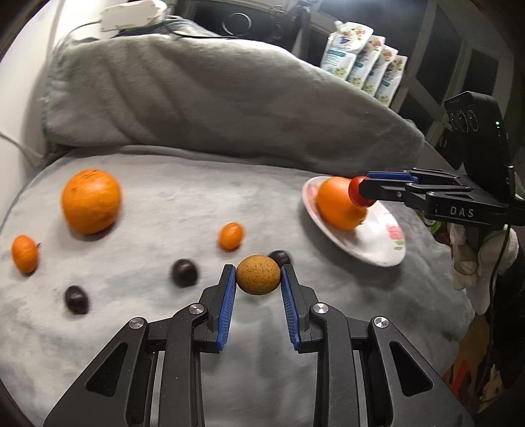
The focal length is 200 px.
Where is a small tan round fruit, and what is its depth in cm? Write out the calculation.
Position in the image: (258, 274)
Edge pixels: (236, 275), (280, 275)
Size in the image = 280 - 236 = 44 px
Real size ~ 2.6 cm
Distance = focal length * real size / size in the image = 200 * 2.6 / 44 = 11.8 cm
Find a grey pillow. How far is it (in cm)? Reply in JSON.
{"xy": [213, 95], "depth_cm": 23.9}
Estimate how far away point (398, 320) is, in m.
0.175
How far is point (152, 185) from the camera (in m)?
0.231
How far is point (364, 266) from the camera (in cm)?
23.0
